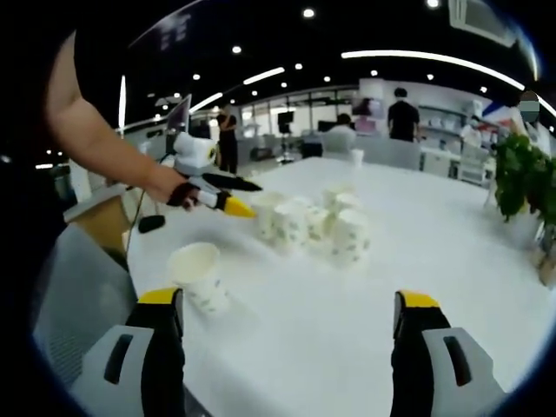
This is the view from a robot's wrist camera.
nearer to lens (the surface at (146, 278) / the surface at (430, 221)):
The surface at (146, 278).
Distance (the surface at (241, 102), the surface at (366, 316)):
7.05 m.
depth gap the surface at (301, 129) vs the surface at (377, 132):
3.49 m.
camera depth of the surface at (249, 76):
4.38 m.
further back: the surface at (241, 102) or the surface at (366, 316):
The surface at (241, 102).
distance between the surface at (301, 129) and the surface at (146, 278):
6.72 m.
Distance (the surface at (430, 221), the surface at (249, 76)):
5.87 m.
